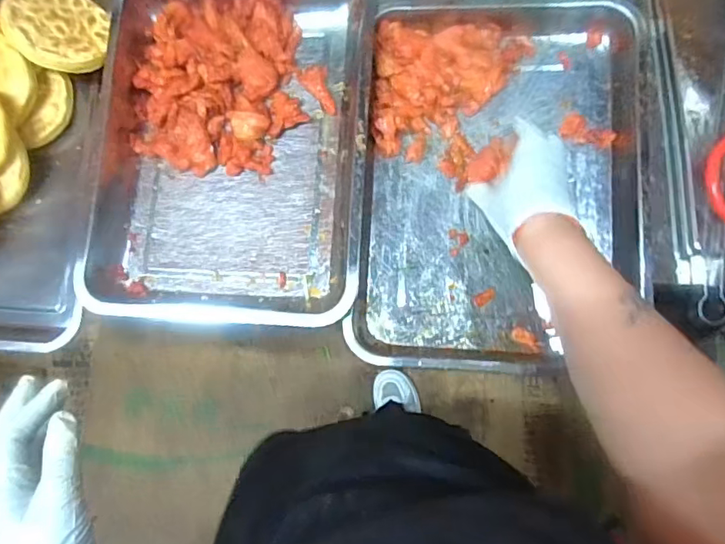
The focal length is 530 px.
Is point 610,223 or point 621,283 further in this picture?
point 610,223

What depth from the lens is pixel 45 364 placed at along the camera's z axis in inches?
58.31

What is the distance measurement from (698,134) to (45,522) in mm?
694

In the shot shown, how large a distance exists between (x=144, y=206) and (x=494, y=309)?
0.406 meters

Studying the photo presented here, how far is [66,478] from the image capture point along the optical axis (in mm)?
338

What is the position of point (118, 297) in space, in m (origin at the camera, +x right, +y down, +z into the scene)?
(-0.270, 0.029, 0.568)

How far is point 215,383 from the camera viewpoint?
55.16 inches

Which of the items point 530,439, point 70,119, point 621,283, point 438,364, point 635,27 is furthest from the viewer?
point 530,439

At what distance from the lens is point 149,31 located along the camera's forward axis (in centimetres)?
63.1

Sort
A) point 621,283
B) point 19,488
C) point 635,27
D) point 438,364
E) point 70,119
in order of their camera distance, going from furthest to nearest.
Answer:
point 70,119, point 635,27, point 438,364, point 621,283, point 19,488

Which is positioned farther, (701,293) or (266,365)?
(266,365)

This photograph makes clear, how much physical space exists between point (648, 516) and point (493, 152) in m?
0.373

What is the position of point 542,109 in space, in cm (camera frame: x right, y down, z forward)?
(19.3, -17.6, 61.0)

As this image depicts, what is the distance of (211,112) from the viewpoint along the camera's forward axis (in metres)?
0.610

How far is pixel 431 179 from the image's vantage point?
597 mm

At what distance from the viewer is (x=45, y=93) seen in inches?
24.30

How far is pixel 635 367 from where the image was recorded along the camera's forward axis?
14.94 inches

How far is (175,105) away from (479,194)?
13.82 inches

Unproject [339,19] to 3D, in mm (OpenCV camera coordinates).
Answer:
(-31, -297, 646)

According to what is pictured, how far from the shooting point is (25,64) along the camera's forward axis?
60.5 centimetres

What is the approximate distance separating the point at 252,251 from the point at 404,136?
0.210 meters

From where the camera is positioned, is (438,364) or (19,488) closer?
(19,488)

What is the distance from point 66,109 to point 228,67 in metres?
0.213
